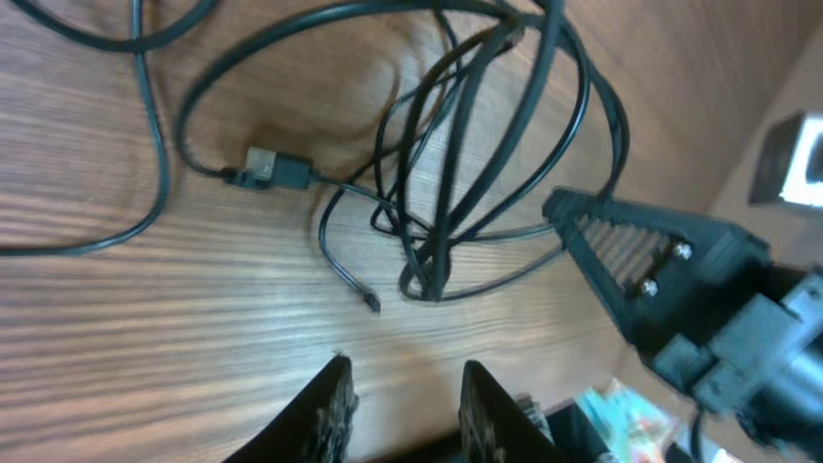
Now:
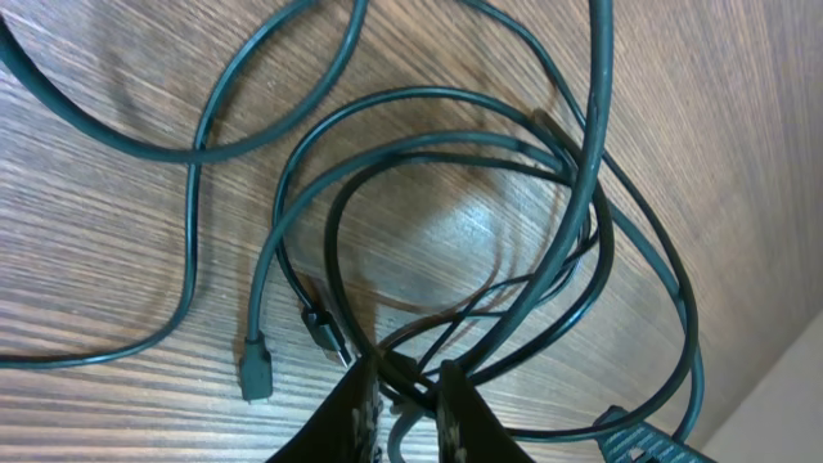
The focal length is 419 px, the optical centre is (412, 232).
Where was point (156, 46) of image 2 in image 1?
out of view
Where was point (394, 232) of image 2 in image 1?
[336, 93]
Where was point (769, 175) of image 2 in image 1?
out of view
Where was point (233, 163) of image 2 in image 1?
[178, 46]
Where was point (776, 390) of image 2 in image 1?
[727, 206]
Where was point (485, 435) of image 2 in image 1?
on the gripper
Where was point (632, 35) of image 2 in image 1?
out of view
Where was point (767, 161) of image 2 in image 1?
out of view
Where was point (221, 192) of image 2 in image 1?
[176, 75]
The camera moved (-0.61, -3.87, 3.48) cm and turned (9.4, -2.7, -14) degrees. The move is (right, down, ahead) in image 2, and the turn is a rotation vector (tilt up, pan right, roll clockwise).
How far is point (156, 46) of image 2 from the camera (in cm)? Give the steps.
In image 1: out of view, so can't triangulate
Estimated depth ~ 10.9 cm
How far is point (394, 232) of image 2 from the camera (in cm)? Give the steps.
In image 1: (336, 93)
Lens distortion: small
Corrected for the turn = (336, 93) rotated by (-9.4, 2.7, 14) degrees = (385, 155)
Parallax in y = 155 - 232 = -77 px
Pixels from centre = 155 - 232 = -77 px
Depth = (focal length * move down - pixels from centre * move ahead) / parallax = (419 * (-3.87) - (-77) * 3.48) / (-77) = (-1621.53 - (-267.96)) / (-77) = -1353.57 / (-77) = 17.6 cm
